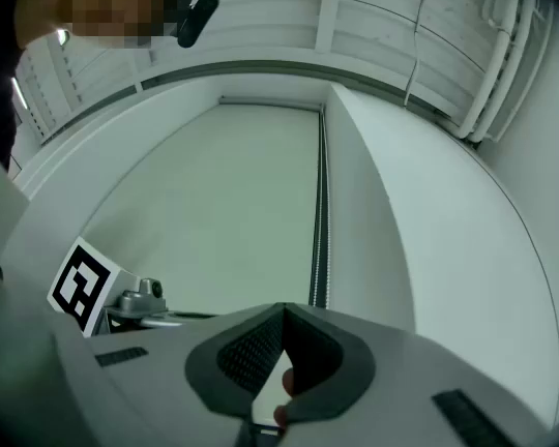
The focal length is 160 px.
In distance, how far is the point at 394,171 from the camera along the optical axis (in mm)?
184

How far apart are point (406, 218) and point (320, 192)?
0.361m

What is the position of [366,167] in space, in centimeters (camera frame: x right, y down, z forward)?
(13.9, -9.0, 22.1)

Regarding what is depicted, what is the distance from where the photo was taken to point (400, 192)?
0.516ft

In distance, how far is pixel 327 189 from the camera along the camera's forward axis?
495 millimetres

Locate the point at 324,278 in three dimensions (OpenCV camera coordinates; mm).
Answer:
(102, 126, 336)

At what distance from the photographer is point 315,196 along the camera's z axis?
1.553ft

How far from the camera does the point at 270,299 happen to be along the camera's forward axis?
30.5 centimetres

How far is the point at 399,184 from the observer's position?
16.6 cm

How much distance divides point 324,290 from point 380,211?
22.4 centimetres

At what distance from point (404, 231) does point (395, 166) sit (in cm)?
12.9

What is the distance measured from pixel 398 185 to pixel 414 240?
3.24 inches

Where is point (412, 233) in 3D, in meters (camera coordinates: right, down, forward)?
(0.128, 0.010, 0.123)

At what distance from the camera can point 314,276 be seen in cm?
33.8

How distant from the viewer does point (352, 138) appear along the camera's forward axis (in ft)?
0.997

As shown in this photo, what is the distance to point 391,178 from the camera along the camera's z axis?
0.173 meters
